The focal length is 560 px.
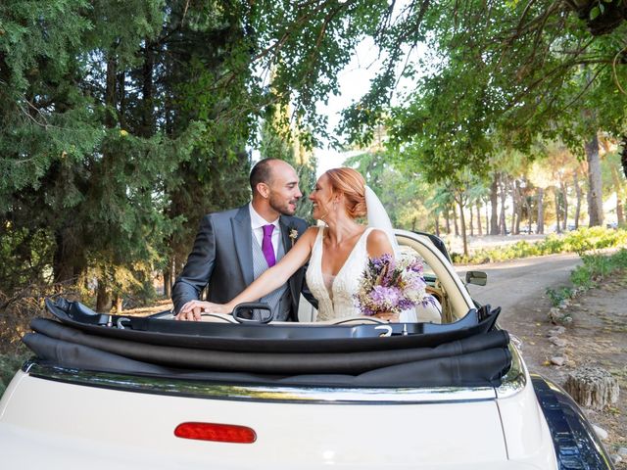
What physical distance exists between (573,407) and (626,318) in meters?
9.52

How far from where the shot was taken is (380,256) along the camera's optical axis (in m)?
3.32

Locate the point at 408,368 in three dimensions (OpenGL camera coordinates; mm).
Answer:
(287, -406, -1710)

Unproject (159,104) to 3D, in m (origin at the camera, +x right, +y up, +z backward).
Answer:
(-3.07, 2.61, -11.23)

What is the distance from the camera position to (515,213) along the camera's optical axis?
211 feet

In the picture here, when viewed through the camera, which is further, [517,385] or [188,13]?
[188,13]

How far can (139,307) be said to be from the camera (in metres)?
14.8

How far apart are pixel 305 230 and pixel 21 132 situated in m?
3.52

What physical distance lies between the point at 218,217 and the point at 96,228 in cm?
616

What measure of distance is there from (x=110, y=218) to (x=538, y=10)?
8823 millimetres

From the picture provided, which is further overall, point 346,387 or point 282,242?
point 282,242

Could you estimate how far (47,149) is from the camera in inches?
233

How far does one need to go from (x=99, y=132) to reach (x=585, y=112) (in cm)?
1150

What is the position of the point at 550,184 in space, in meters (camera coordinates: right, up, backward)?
(21.40, 4.56, -50.97)

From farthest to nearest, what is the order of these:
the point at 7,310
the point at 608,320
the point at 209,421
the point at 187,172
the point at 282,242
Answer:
1. the point at 187,172
2. the point at 608,320
3. the point at 7,310
4. the point at 282,242
5. the point at 209,421

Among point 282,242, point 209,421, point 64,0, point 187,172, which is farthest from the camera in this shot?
point 187,172

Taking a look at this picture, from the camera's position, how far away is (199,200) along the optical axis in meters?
14.2

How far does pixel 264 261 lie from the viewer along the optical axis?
3832 mm

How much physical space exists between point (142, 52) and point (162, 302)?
878 cm

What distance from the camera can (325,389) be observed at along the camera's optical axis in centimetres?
162

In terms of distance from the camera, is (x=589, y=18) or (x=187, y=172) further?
(x=187, y=172)

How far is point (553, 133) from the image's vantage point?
11.2 meters

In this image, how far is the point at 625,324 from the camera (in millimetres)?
10117
